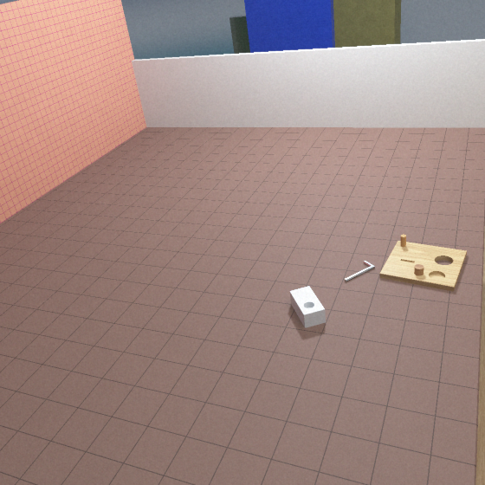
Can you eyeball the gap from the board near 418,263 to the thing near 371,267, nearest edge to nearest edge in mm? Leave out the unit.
16
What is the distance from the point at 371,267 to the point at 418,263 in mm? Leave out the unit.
81
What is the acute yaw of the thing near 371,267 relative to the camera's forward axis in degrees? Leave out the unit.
64
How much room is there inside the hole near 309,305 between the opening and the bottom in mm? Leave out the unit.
12
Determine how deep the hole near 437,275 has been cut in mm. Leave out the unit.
6
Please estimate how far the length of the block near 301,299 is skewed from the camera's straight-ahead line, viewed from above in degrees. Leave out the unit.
10
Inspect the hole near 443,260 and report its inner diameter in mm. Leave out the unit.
31
